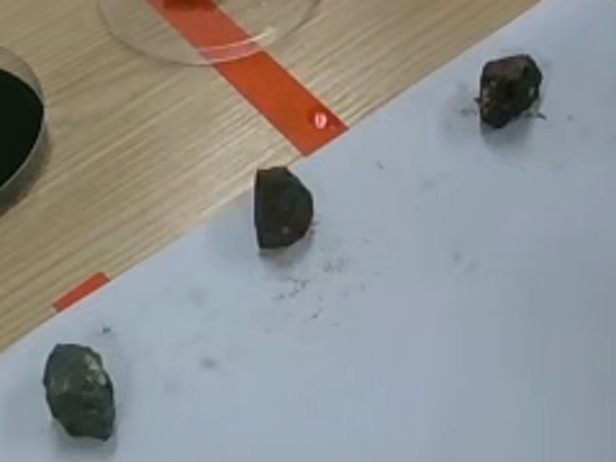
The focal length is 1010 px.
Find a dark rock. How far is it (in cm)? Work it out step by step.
Pixel: (75, 376)
Edge pixels: (79, 345), (79, 437)
Size in pixels = 437 - 345 = 92 px
Actual size ≈ 2.7 cm
Depth = focal length · actual size / size in pixels = 1010 · 2.7 / 92 = 29.6 cm
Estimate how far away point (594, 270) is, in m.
0.318
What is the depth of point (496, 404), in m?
0.297
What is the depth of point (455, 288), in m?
0.321
